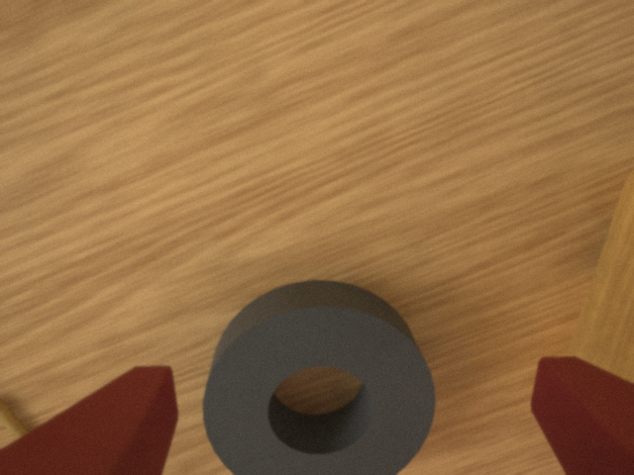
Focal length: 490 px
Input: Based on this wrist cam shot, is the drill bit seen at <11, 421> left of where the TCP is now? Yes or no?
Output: yes
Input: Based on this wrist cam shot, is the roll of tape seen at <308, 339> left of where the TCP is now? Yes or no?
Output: yes
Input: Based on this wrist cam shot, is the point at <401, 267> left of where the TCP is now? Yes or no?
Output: no
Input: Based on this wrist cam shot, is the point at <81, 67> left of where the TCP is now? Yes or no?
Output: yes
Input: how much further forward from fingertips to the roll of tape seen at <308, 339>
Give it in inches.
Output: 1.3 in
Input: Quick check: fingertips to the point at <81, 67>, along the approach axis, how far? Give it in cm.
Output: 5.4 cm
